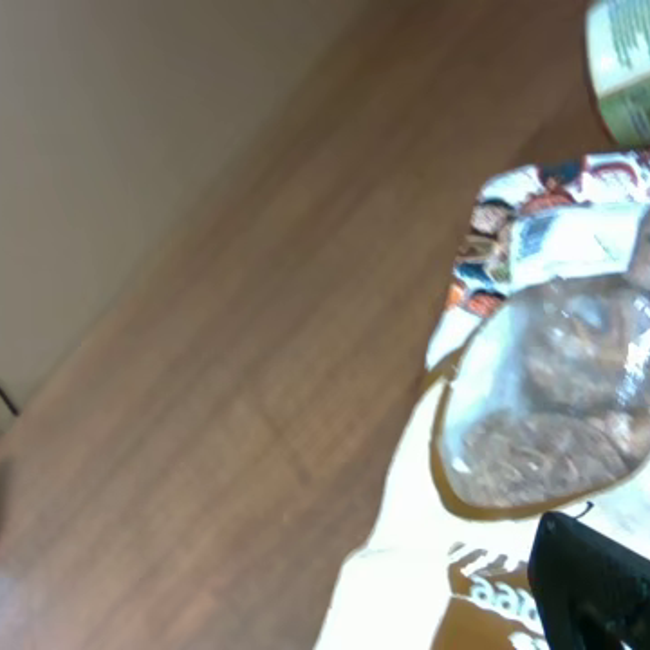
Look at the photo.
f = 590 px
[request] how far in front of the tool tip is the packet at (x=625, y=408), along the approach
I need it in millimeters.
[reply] Around 95 millimeters.
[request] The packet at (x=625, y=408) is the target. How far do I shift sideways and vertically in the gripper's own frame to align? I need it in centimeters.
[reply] Right 12.6 centimeters; down 3.6 centimeters.
